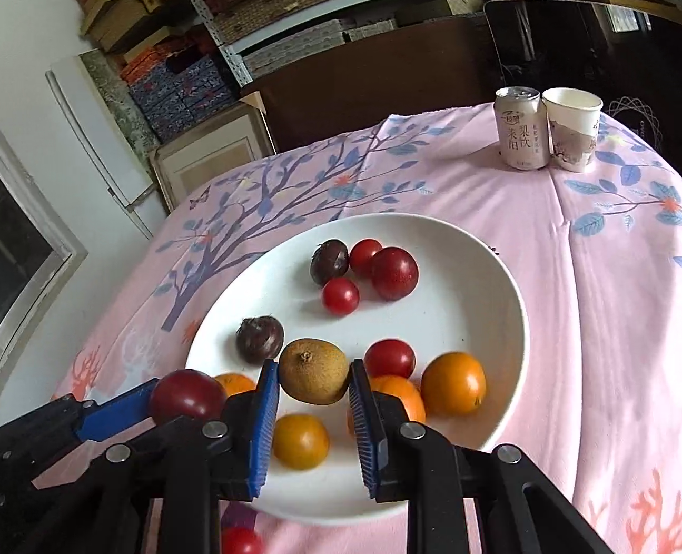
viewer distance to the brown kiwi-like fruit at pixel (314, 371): 11.4 centimetres
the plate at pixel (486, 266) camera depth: 21.9 centimetres
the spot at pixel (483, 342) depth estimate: 19.7 centimetres
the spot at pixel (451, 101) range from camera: 93.7 centimetres
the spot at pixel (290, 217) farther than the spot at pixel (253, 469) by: 36.7 centimetres
